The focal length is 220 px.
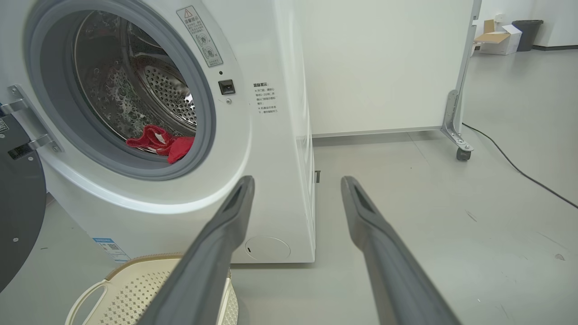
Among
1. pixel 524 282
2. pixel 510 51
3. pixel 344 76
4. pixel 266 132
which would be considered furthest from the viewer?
pixel 510 51

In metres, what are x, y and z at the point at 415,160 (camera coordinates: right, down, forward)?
(0.502, -0.007, 0.874)

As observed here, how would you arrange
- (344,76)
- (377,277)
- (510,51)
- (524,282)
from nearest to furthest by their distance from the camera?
(377,277) < (524,282) < (344,76) < (510,51)

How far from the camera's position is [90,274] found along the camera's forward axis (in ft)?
2.03

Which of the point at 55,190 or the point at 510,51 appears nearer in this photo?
the point at 55,190

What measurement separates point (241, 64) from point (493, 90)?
1.76m

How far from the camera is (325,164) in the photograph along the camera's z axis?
3.041 feet

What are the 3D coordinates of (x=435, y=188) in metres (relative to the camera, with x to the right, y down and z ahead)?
(0.486, 0.089, 0.729)

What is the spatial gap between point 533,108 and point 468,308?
1.26 m

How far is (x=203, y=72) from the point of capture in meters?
0.32

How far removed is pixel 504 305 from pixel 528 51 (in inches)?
114.75

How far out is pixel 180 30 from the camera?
0.29 metres

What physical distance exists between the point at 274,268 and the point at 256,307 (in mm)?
97

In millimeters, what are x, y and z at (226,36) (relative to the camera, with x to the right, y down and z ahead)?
(-77, -157, 275)

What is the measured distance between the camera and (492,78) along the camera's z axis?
153.8 cm

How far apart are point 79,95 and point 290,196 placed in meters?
0.46

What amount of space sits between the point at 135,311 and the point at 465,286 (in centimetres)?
72.1

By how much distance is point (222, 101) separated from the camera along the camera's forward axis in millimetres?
342

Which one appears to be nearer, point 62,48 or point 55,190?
point 62,48

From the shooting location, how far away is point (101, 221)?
509 mm

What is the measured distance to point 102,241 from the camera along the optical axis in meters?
0.56

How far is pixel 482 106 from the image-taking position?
3.900 ft

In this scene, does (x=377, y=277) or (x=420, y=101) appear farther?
(x=420, y=101)
